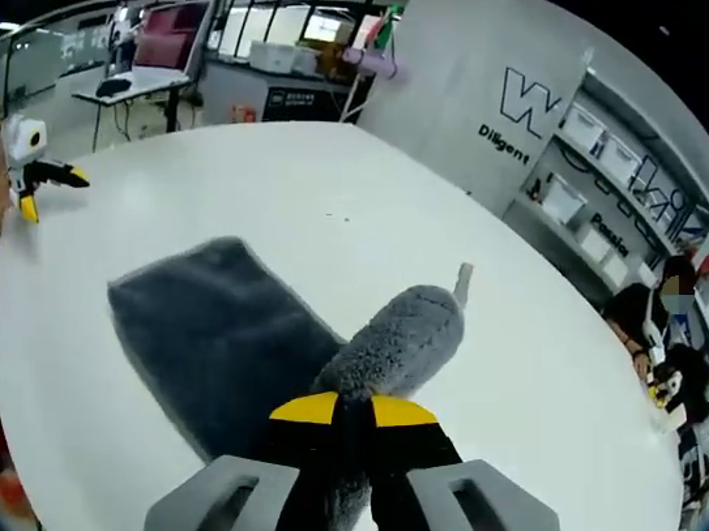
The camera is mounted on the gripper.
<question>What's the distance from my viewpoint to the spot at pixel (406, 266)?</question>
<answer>Around 44.1 cm.</answer>
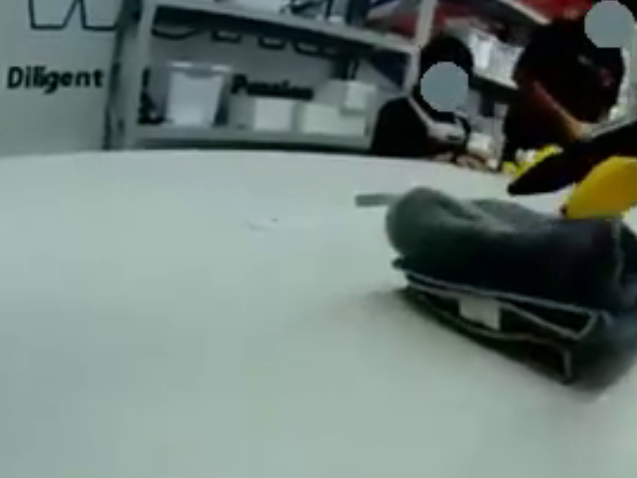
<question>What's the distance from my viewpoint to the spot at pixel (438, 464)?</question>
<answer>Around 18.0 cm.</answer>
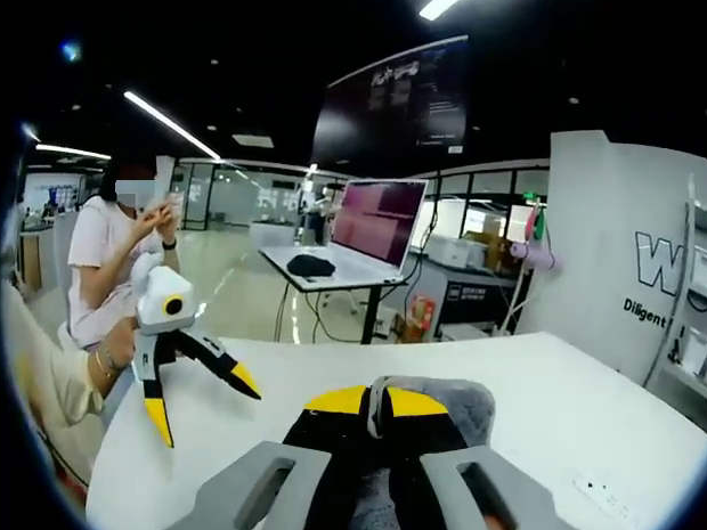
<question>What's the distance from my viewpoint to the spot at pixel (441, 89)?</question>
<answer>Around 40.3 cm.</answer>
